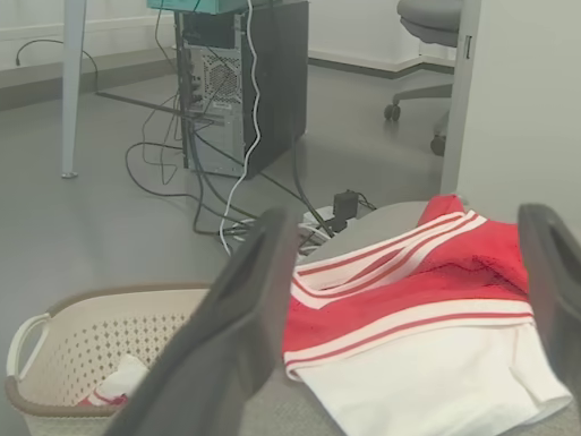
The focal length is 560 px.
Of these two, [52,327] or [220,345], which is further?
[52,327]

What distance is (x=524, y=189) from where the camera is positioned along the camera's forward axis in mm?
831

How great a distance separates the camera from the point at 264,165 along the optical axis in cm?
171.0

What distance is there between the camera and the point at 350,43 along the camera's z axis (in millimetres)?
3160

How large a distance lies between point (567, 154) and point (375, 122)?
1.450 metres

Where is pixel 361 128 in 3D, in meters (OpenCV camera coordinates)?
(0.273, -0.345, 2.133)

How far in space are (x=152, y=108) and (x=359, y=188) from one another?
1.083 metres

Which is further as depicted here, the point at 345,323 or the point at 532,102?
the point at 532,102

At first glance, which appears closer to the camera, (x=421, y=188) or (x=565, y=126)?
(x=565, y=126)

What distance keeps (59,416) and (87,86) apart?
2.137m

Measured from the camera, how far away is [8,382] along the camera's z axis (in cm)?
66.5

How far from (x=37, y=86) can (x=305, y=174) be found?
130.5 cm

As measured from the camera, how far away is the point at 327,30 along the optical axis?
3220 mm

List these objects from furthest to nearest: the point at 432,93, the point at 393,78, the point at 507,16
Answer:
1. the point at 393,78
2. the point at 432,93
3. the point at 507,16

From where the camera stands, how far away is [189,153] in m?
1.657

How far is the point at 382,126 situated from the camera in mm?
2164

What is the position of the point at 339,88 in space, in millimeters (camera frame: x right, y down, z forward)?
(232, -623, 2676)

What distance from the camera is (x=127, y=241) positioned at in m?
1.350

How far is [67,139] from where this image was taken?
161.4 centimetres

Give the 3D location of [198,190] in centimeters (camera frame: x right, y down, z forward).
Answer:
(-23.8, -7.5, 158.4)

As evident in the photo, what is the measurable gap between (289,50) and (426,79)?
137.2 cm

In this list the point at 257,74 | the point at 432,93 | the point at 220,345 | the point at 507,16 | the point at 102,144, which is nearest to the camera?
the point at 220,345

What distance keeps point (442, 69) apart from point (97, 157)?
79.13 inches
